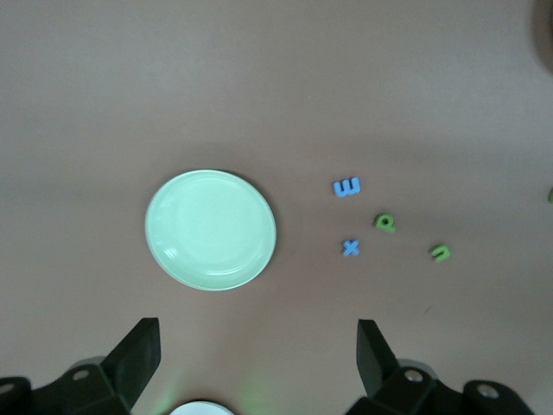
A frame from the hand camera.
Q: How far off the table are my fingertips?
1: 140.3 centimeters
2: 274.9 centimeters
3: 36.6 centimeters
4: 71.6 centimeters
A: 3: 36.6 centimeters
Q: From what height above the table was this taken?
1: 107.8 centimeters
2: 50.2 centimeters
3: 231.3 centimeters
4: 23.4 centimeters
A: 2: 50.2 centimeters
